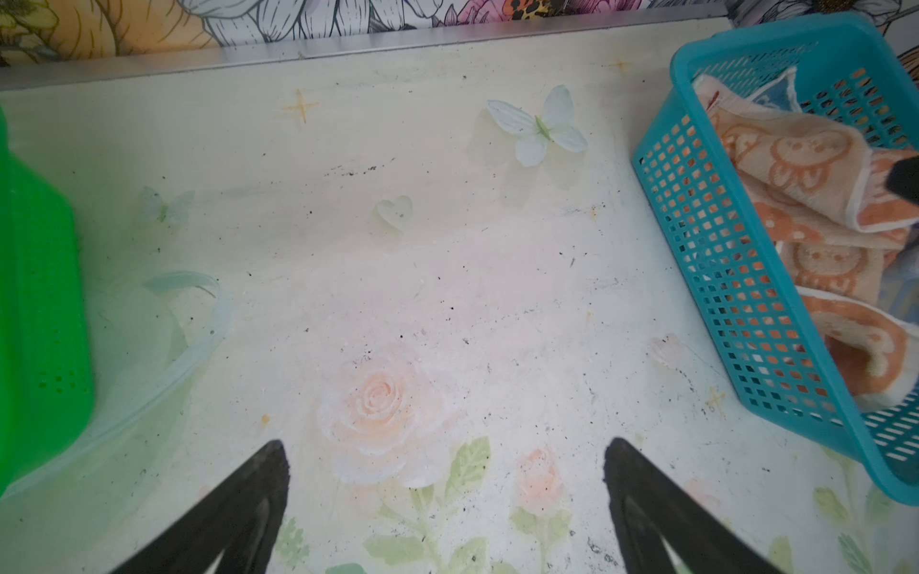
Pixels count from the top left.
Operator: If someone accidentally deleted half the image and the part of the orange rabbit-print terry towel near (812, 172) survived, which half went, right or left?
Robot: left
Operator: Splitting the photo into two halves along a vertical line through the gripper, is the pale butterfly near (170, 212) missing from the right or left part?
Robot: right
